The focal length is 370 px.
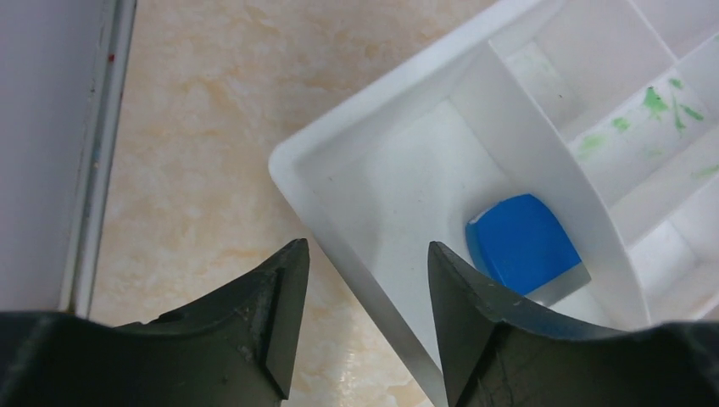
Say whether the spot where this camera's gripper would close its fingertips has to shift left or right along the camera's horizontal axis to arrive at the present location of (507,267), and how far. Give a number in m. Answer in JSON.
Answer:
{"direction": "right", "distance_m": 0.066}

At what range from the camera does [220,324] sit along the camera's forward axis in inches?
2.65

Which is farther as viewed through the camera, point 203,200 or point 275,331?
point 203,200

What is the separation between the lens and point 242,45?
1.321ft

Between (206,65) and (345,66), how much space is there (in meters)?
0.152

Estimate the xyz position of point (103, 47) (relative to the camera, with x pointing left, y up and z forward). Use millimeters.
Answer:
(315, 187, 434)

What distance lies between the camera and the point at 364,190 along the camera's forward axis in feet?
0.618

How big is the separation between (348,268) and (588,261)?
0.122 metres

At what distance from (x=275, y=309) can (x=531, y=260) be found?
12.5 centimetres

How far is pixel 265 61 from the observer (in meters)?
0.403

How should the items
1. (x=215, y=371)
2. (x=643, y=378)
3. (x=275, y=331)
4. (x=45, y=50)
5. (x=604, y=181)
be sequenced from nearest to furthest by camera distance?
(x=643, y=378) < (x=215, y=371) < (x=275, y=331) < (x=604, y=181) < (x=45, y=50)

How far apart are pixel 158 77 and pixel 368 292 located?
0.385 metres

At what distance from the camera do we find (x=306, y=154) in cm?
13.4

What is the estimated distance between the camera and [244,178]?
1.272 ft

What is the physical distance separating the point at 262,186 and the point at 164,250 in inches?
4.66

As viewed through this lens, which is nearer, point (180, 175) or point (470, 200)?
point (470, 200)

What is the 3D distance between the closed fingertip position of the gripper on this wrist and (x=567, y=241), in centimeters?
9.9

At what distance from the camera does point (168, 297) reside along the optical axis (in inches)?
14.54

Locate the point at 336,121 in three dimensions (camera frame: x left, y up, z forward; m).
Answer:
(0.011, 0.030, 0.132)

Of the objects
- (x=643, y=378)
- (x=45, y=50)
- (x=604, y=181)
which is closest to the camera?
(x=643, y=378)

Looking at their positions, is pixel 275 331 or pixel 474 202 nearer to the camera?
pixel 275 331

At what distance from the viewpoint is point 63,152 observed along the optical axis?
39.6cm

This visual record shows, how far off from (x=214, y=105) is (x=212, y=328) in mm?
379

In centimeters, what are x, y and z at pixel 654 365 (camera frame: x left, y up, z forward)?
(-2.9, -1.6, 3.6)

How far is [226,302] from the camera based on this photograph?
0.083m

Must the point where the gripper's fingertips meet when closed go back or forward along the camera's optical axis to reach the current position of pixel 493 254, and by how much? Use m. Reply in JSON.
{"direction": "forward", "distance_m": 0.022}

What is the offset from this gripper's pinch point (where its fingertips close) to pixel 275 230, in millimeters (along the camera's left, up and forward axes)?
(95, -9, 235)
